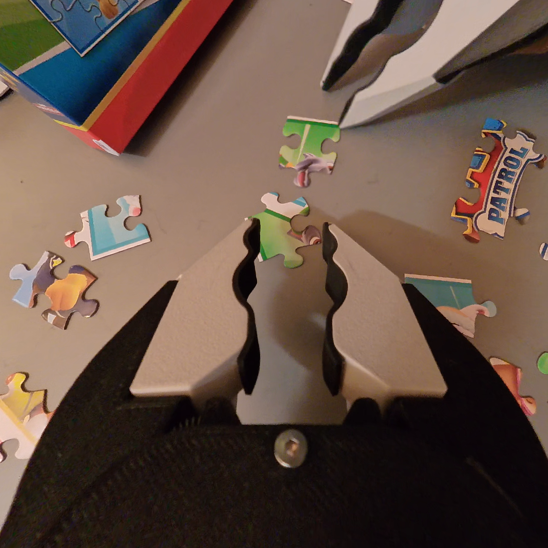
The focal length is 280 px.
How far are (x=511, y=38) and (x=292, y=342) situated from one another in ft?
0.553

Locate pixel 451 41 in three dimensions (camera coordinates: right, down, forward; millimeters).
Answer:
(78, -103, 112)

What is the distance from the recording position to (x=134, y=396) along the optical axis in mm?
67

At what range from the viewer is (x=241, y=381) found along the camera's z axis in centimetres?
7.4

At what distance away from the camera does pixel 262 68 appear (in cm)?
19.4

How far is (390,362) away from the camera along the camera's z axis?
6.9 centimetres

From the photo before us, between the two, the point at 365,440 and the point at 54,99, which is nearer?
the point at 365,440

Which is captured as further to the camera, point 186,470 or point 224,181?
point 224,181

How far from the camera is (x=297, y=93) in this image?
0.188 meters

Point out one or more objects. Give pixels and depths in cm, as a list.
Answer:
- grey table (214, 172): 18.5 cm

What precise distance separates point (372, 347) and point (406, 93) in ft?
0.445

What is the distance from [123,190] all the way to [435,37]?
0.192 m

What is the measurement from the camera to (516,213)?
0.160m

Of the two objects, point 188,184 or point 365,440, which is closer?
point 365,440

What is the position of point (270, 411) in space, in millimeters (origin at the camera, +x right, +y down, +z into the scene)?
(-1, 74, 160)

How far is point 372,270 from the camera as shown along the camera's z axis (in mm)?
98

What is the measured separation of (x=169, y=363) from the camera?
73mm

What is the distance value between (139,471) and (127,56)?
0.196m
